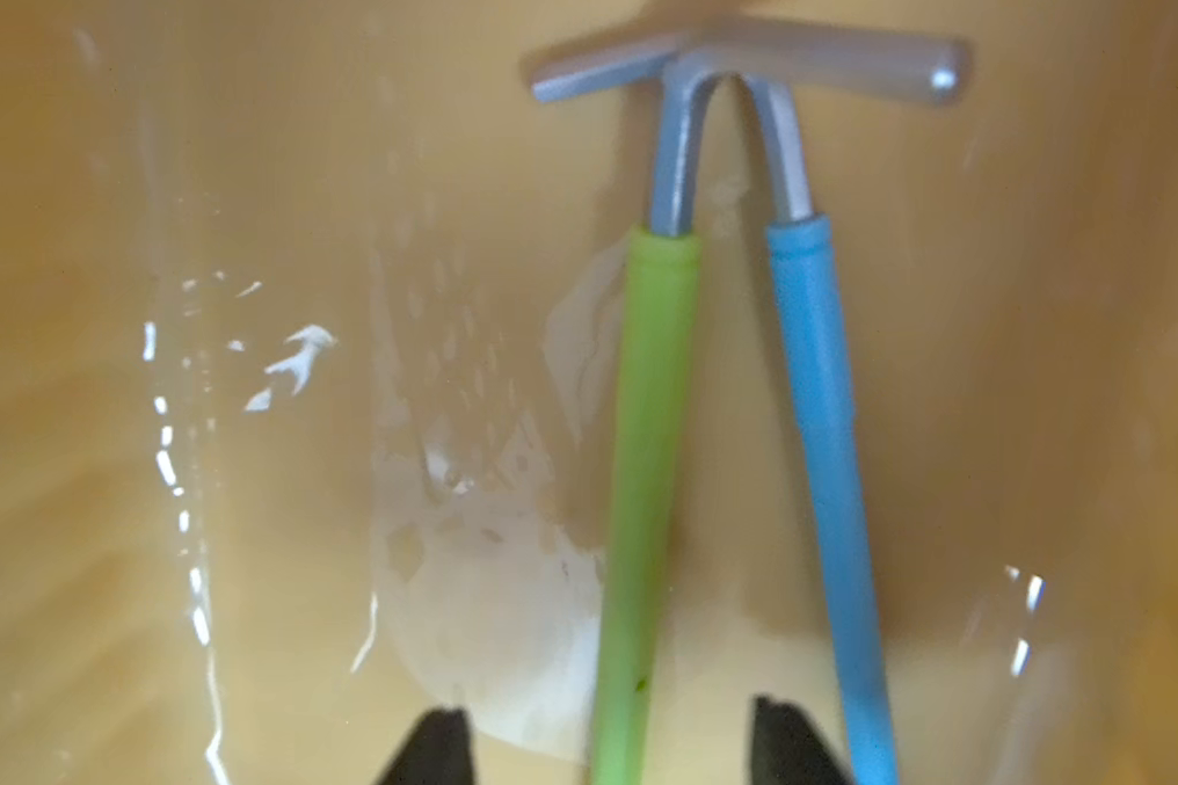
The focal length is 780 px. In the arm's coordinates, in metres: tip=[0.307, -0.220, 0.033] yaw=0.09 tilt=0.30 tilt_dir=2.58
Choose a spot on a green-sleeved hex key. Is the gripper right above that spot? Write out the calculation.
Green-sleeved hex key: pixel (648, 423)
Going straight down, the gripper lands at: (644, 649)
Gap right in the image ≈ 0.001 m
Gap up in the image ≈ 0.034 m
Image right, in the arm's axes = (cos(yaw), sin(yaw)) = (cos(0.09), sin(0.09)) = (0.996, 0.090)
Image up, in the arm's axes = (-sin(yaw), cos(yaw)) = (-0.090, 0.996)
Move = gap right * image right + gap up * image up = 0.001 * (0.996, 0.090) + 0.034 * (-0.090, 0.996) = (-0.002, 0.034) m
Goal = tip + move = (0.307, -0.220) + (-0.002, 0.034) = (0.305, -0.186) m
Length of the move = sqrt((-0.002)^2 + 0.034^2) = 0.034 m
Lined up (within 0.02 m)? 0.034 >= 0.02, so no
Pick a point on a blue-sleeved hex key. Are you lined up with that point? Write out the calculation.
Blue-sleeved hex key: pixel (822, 400)
Going straight down, the gripper lands at: (644, 649)
Gap right in the image ≈ 0.022 m
Gap up in the image ≈ 0.039 m
Image right, in the arm's axes = (cos(yaw), sin(yaw)) = (cos(0.09), sin(0.09)) = (0.996, 0.090)
Image up, in the arm's axes = (-sin(yaw), cos(yaw)) = (-0.090, 0.996)
Move = gap right * image right + gap up * image up = 0.022 * (0.996, 0.090) + 0.039 * (-0.090, 0.996) = (0.018, 0.041) m
Goal = tip + move = (0.307, -0.220) + (0.018, 0.041) = (0.325, -0.179) m
Length of the move = sqrt(0.018^2 + 0.041^2) = 0.045 m
Lined up (within 0.02 m)? 0.045 >= 0.02, so no
